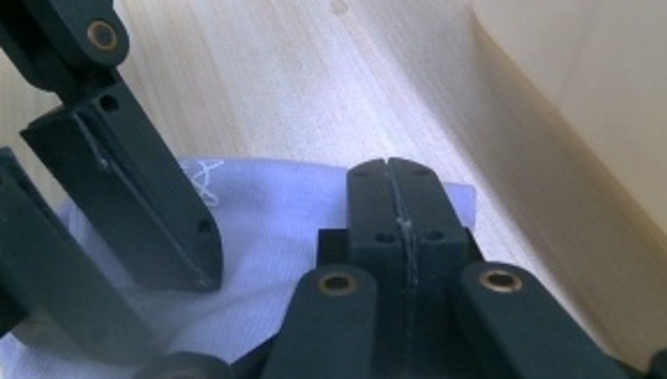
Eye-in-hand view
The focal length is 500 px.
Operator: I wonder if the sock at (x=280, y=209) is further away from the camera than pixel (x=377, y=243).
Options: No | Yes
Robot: Yes
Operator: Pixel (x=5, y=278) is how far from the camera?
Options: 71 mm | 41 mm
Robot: 71 mm
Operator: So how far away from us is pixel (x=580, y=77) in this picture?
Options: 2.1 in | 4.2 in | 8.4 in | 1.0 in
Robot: 4.2 in
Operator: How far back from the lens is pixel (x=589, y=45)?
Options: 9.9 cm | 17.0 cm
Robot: 9.9 cm
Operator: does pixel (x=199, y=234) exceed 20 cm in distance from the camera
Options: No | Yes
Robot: No
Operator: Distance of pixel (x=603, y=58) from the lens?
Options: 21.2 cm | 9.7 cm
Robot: 9.7 cm
